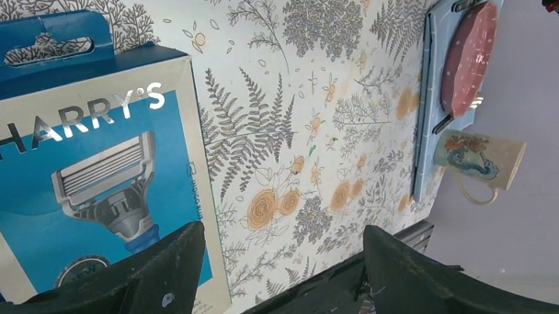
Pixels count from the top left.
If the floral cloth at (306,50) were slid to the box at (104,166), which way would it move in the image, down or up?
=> Down.
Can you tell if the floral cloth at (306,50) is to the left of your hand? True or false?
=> False.
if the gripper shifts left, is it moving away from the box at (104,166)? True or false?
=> False.
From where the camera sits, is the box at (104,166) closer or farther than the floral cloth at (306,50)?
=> Closer.
